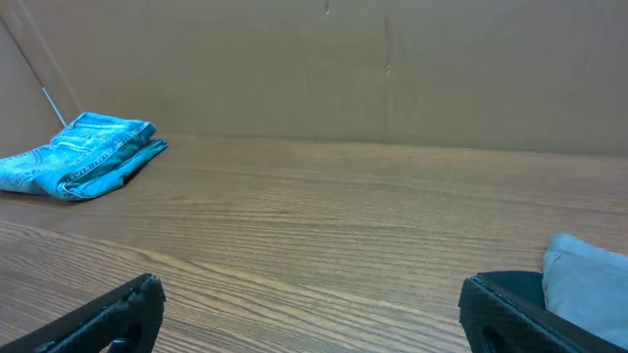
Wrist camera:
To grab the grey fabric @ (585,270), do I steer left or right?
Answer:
right
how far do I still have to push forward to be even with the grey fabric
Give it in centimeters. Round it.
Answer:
14 centimetres
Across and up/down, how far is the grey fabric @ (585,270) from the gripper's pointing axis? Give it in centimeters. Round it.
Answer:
right: 23 centimetres, down: 12 centimetres
